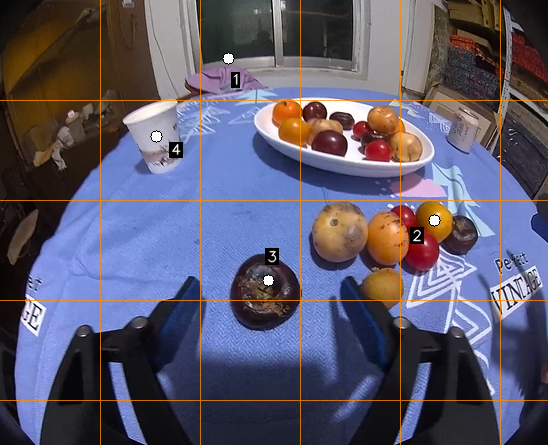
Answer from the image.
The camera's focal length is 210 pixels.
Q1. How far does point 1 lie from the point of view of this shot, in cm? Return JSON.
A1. {"estimate_cm": 111.1}

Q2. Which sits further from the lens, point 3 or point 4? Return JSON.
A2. {"estimate": "point 4"}

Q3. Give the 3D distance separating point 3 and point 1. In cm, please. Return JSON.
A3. {"estimate_cm": 154.9}

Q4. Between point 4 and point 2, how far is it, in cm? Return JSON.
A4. {"estimate_cm": 29.8}

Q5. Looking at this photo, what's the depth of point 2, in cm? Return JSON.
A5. {"estimate_cm": 13.9}

